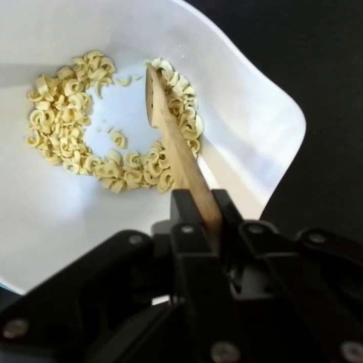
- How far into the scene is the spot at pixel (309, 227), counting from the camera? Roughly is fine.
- Its depth is about 48 centimetres.
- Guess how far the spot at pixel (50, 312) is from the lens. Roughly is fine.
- I'd say 9 centimetres.
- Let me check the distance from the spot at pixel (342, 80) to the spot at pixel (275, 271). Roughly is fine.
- 36 centimetres or so.
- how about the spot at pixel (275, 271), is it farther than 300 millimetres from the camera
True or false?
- False.
